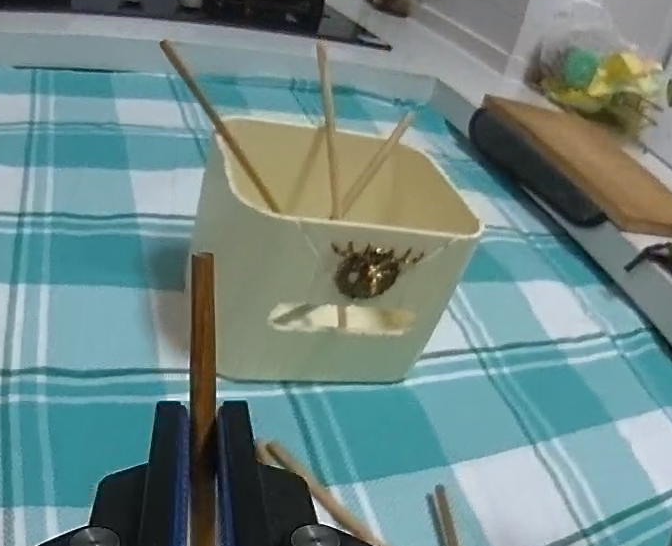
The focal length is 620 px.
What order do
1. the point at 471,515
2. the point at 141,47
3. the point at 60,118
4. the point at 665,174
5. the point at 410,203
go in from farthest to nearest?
the point at 665,174 → the point at 141,47 → the point at 60,118 → the point at 410,203 → the point at 471,515

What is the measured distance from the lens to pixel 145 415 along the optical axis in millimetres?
336

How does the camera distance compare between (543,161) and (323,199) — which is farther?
(543,161)

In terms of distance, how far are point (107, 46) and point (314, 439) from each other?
573 millimetres

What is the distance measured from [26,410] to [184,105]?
48.0 centimetres

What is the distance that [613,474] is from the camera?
0.416 m

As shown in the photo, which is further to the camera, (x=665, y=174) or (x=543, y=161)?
(x=665, y=174)

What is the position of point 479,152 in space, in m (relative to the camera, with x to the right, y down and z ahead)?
(0.202, -0.162, 0.828)

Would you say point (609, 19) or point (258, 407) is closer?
point (258, 407)

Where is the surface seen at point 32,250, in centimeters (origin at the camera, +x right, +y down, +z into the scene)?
(-22.1, -1.6, 41.4)

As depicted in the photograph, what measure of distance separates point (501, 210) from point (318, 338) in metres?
0.429

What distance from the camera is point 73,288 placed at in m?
0.398

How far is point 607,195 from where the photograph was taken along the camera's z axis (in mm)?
649

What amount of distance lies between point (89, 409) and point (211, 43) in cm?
57.7

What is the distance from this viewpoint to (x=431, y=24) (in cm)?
125.7

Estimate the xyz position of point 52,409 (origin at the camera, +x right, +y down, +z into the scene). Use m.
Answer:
(-0.157, 0.079, 0.315)

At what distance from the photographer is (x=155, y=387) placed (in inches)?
14.00

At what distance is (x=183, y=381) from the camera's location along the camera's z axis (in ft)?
1.199

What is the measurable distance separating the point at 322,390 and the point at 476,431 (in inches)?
4.48

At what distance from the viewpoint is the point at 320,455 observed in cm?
35.6

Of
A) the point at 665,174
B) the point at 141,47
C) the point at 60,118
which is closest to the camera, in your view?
the point at 60,118

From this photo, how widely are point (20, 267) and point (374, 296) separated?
0.247m

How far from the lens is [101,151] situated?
55.7 centimetres
